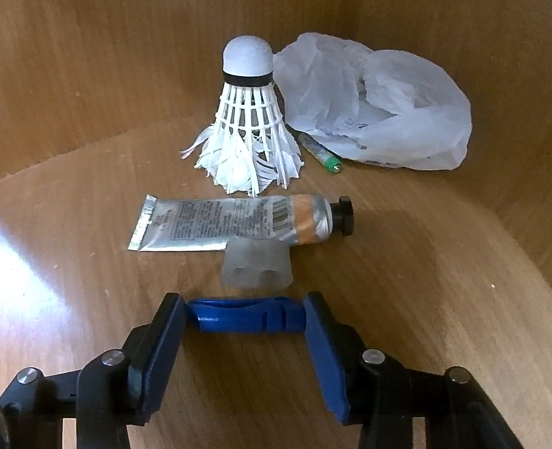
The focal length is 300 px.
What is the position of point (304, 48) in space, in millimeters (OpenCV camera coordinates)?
(22, -120, 181)

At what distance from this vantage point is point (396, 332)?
12.4 cm

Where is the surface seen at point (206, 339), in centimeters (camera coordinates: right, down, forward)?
(-2.8, 4.8, 11.7)

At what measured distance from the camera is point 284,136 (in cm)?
16.7

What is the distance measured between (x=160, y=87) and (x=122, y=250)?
133mm

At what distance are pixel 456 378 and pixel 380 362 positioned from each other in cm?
2.5

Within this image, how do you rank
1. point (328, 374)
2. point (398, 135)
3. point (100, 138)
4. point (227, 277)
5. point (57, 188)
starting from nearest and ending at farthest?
point (328, 374)
point (227, 277)
point (398, 135)
point (57, 188)
point (100, 138)

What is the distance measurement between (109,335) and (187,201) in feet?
0.276

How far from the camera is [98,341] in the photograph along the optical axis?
10.9cm

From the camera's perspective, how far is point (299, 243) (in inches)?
5.63

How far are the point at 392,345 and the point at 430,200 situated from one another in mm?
108

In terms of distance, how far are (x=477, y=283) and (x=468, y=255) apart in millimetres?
19

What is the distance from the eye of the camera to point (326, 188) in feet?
0.597

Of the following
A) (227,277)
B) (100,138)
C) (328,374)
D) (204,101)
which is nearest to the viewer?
(328,374)

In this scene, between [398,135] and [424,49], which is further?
[424,49]

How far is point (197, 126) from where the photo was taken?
0.730 feet

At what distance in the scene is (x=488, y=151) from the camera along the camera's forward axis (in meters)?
0.169

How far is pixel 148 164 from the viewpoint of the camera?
0.624ft

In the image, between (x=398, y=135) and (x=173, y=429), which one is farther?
(x=398, y=135)

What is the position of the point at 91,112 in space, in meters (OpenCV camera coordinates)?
(-0.138, -0.086, 0.185)

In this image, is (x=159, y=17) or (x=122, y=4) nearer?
(x=122, y=4)

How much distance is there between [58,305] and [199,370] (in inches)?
3.16

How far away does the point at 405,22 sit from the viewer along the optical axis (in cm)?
18.6
